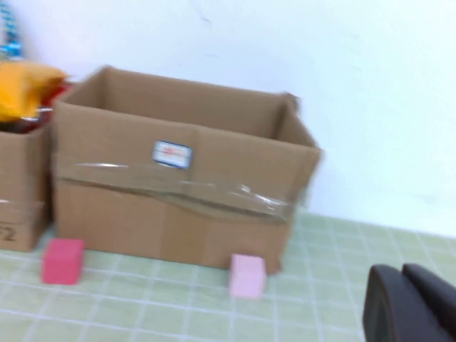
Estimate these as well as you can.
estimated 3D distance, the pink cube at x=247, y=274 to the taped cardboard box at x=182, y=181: 5 inches.
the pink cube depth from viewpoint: 20 inches.
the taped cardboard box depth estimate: 19 inches.
